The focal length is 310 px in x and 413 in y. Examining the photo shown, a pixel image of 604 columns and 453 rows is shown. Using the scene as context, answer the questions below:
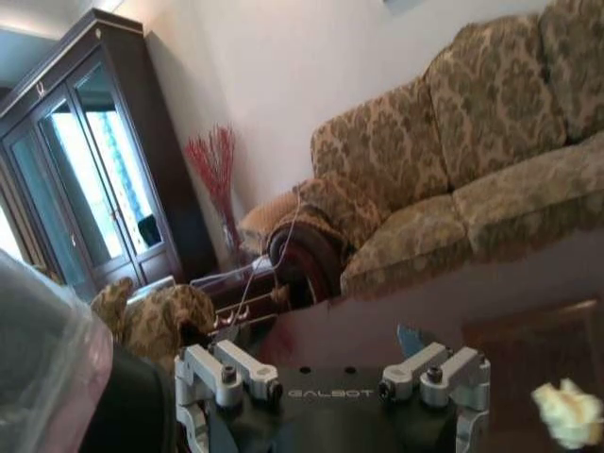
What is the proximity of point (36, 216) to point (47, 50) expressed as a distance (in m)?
1.119

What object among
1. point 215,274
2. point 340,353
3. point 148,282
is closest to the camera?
point 340,353

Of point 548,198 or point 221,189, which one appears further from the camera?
point 221,189

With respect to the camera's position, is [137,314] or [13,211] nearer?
[137,314]

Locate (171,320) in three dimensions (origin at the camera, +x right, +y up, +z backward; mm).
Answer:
(-467, -235, -1068)

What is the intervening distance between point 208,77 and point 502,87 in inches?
78.67

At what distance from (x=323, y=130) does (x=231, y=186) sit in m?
0.967

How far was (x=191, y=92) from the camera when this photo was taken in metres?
2.500

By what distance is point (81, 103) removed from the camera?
7.589ft

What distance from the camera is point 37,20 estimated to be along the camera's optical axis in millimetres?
2448

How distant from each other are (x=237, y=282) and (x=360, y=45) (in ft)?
4.473

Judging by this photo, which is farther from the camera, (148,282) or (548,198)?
(148,282)

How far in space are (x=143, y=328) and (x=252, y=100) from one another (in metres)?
1.607

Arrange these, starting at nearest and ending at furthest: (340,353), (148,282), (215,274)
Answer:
1. (340,353)
2. (215,274)
3. (148,282)

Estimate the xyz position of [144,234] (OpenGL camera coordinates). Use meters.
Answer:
(-1.284, -0.023, -2.451)

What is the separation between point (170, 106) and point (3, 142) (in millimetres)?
1561

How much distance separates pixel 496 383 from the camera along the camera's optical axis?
0.414 meters

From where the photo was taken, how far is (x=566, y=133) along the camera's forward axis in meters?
1.406

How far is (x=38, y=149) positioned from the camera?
8.623ft

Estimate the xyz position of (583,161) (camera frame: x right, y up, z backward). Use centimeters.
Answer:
(99.6, 18.4, -109.1)

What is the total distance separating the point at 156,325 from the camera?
1067mm

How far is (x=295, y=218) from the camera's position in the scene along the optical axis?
140.0 cm

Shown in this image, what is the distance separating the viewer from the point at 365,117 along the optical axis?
180.7 centimetres
